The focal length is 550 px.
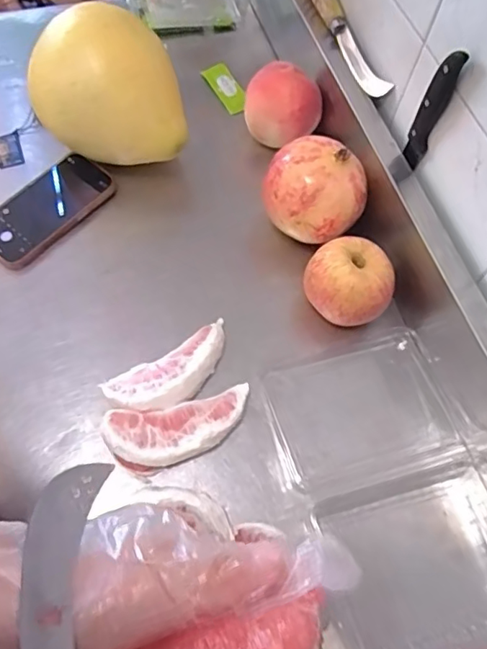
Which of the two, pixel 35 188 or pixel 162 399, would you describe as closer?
pixel 162 399

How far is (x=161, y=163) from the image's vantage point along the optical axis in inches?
24.37

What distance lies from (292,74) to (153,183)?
0.195 metres

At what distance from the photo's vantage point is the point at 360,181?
539 millimetres

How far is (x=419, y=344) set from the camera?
1.787 feet

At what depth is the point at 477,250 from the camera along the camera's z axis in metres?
0.491

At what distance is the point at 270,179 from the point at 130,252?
0.561 feet

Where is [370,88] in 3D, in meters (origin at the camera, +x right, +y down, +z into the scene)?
(0.134, -0.251, 0.571)

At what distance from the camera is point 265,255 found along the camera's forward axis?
0.610 meters

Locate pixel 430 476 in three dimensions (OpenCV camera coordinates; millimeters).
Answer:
(165, 133, 496)

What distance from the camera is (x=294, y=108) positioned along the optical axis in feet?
1.959

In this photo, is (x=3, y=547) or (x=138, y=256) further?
(x=138, y=256)

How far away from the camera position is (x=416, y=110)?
51.0cm

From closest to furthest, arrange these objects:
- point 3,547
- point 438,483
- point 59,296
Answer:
point 3,547 → point 438,483 → point 59,296

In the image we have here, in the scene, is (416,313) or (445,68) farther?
(416,313)

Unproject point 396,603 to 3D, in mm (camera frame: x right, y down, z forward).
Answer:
(121, 219, 446)

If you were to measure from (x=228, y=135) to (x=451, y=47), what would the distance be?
29.3cm

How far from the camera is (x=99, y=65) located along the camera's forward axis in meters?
0.501

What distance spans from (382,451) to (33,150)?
0.505 meters

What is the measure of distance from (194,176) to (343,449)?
0.350 metres

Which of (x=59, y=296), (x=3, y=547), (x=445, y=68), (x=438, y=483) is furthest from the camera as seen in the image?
(x=59, y=296)

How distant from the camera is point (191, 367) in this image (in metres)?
0.496

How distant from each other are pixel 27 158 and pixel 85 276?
176mm
